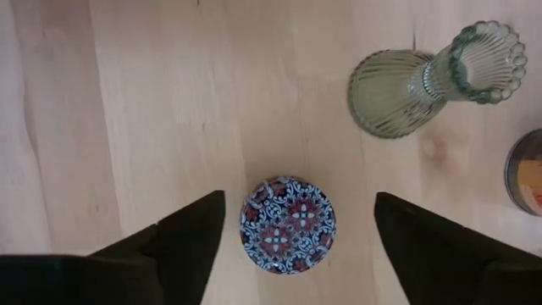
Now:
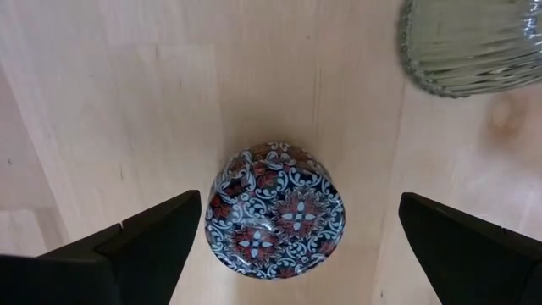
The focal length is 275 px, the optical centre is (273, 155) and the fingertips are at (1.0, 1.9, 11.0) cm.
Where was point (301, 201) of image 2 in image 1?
[304, 203]
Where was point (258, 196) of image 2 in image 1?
[275, 202]
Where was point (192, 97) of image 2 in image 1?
[225, 152]
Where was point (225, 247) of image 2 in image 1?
[255, 244]
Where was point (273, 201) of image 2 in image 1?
[285, 205]
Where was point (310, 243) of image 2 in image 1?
[314, 237]
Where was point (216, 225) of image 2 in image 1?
[248, 226]
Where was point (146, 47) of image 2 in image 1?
[197, 123]
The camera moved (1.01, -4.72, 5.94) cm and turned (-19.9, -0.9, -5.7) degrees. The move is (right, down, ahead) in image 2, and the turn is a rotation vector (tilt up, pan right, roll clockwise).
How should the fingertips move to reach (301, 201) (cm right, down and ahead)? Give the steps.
Match in image 1: (304, 203)
Lens distortion: small
With the camera's turn undone = (304, 203) rotated by (19.9, 0.9, 5.7) degrees = (308, 110)
Shift in y = 110 - 201 = -91 px
Pixels from centre = 110 - 155 = -45 px
Depth = (focal length * move down - pixels from centre * move ahead) / shift = (275 * (-4.72) - (-45) * 5.94) / (-91) = (-1298 - (-267.3)) / (-91) = -1030.7 / (-91) = 11.3 cm
Right of the camera = (x - centre x) * depth / focal length = (301 - 273) * 11.3 / 275 = 1.2 cm
Down from the camera = (y - centre y) * depth / focal length = (201 - 155) * 11.3 / 275 = 1.9 cm
Offset = (right, down, depth) - fingertips = (1.2, 1.9, 11.3) - (1.0, 1.9, 11.0) = (0.2, 0.0, 0.3) cm
Between the fingers? yes
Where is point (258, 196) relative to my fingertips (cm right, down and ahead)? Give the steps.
Match in image 1: (275, 202)
Lens distortion: small
With the camera's turn undone = (275, 202) rotated by (19.9, 0.9, 5.7) degrees = (279, 106)
Shift in y = 106 - 196 = -90 px
Pixels from centre = 106 - 155 = -49 px
Depth = (focal length * move down - pixels from centre * move ahead) / shift = (275 * (-4.72) - (-49) * 5.94) / (-90) = (-1298 - (-291.06)) / (-90) = -1006.94 / (-90) = 11.2 cm
Right of the camera = (x - centre x) * depth / focal length = (258 - 273) * 11.2 / 275 = -0.6 cm
Down from the camera = (y - centre y) * depth / focal length = (196 - 155) * 11.2 / 275 = 1.7 cm
Offset = (right, down, depth) - fingertips = (-0.6, 1.7, 11.2) - (1.0, 1.9, 11.0) = (-1.6, -0.2, 0.2) cm
Between the fingers? yes
